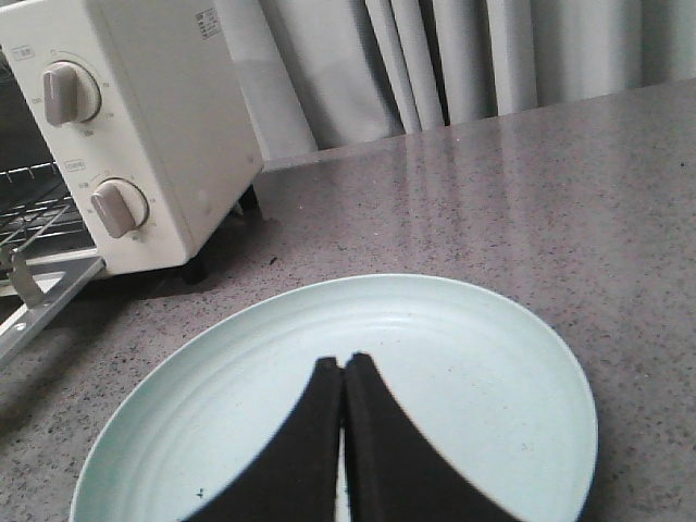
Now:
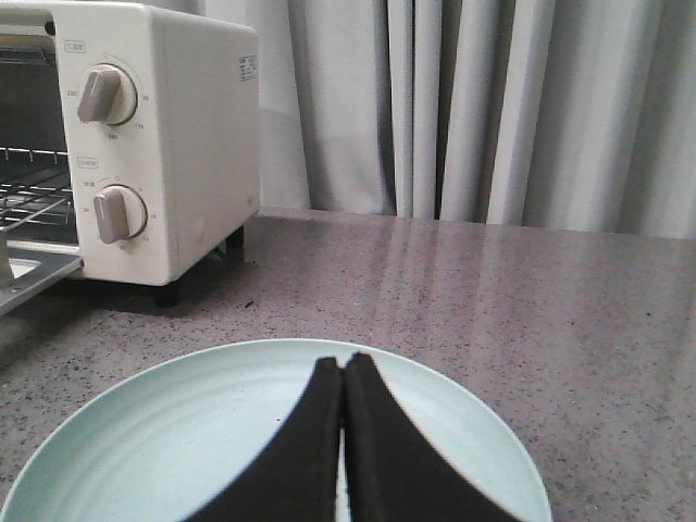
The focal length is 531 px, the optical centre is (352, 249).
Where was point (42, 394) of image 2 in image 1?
[98, 392]
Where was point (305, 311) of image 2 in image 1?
[327, 254]
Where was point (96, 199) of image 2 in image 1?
[93, 198]
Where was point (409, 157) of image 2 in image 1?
[402, 68]
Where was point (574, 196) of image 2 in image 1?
[586, 60]
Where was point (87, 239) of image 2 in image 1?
[100, 239]
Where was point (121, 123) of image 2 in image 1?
[92, 117]
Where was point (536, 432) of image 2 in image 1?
[575, 314]
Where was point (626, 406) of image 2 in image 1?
[668, 265]
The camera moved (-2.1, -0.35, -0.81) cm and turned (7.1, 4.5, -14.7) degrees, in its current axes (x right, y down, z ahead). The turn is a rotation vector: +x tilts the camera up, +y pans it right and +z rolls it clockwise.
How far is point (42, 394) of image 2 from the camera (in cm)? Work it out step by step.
Match in image 1: (98, 392)
Lens distortion: small
With the camera's turn undone = (98, 392) rotated by (-7.1, -4.5, 14.7) degrees = (-5, 391)
Disparity in x = -5 − 42 = -47 px
Pixels from centre = -5 − 352 = -357 px
Depth = (focal length × move right − pixels from centre × move ahead) ÷ disparity = (531 × (-2.1) − (-357) × (-0.81)) ÷ (-47) = (-1115.1 − 289.17) ÷ (-47) = -1404.27 ÷ (-47) = 29.9 cm
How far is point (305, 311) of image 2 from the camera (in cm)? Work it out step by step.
Match in image 1: (327, 254)
Lens distortion: small
With the camera's turn undone = (327, 254) rotated by (-7.1, -4.5, 14.7) degrees = (276, 308)
Disparity in x = 276 − 305 = -29 px
Pixels from centre = 276 − 352 = -76 px
Depth = (focal length × move right − pixels from centre × move ahead) ÷ disparity = (531 × (-2.1) − (-76) × (-0.81)) ÷ (-29) = (-1115.1 − 61.56) ÷ (-29) = -1176.66 ÷ (-29) = 40.6 cm
